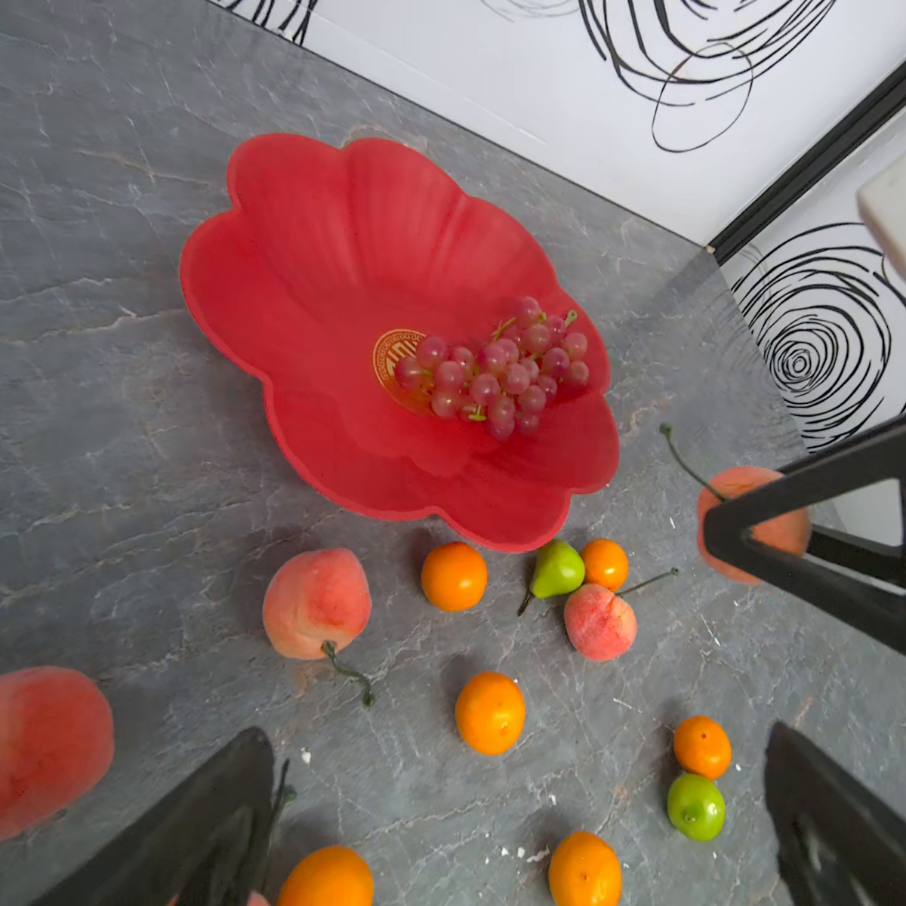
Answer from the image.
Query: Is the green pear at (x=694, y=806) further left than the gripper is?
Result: Nope
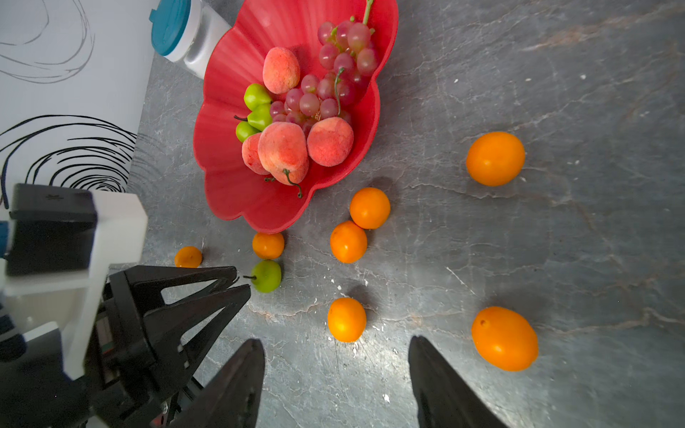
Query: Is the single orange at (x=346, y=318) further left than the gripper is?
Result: Nope
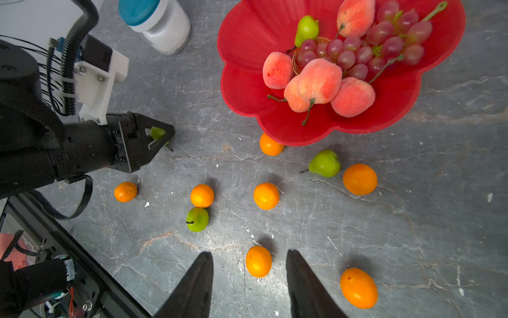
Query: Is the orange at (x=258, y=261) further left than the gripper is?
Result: Nope
